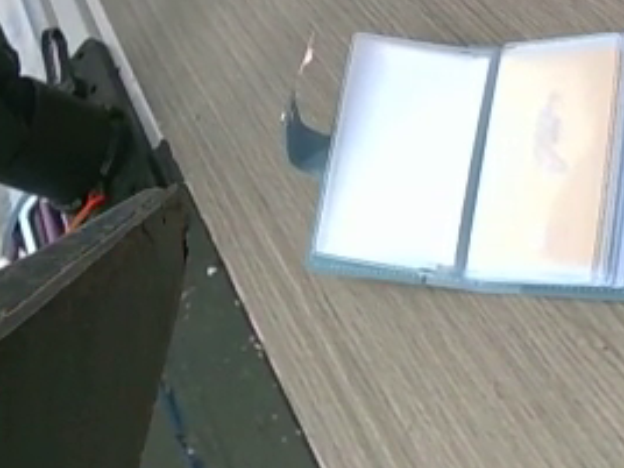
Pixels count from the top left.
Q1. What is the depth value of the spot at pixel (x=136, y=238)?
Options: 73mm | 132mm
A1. 132mm

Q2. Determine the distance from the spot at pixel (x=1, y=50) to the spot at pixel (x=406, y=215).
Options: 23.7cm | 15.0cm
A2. 23.7cm

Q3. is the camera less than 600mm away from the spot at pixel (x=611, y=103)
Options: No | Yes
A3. Yes

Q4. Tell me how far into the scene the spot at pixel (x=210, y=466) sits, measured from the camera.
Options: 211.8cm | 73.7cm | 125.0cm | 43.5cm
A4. 43.5cm

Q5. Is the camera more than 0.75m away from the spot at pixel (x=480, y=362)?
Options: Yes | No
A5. No

